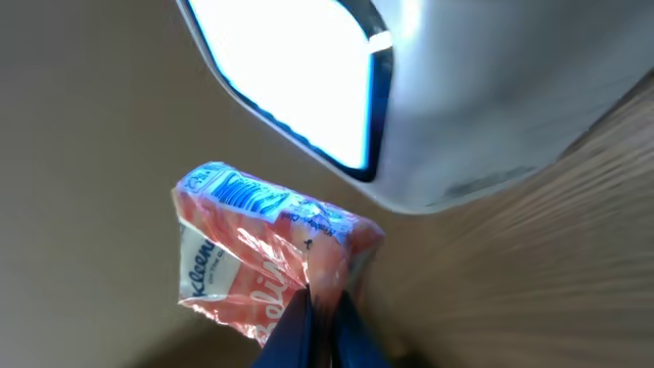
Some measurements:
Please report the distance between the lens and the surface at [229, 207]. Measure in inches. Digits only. 4.2
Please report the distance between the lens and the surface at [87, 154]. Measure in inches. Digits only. 12.2
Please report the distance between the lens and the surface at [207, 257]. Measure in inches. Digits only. 4.6
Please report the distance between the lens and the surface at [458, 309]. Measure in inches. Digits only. 10.8
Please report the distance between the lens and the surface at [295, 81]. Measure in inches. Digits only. 4.1
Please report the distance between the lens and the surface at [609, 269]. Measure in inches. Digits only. 4.7
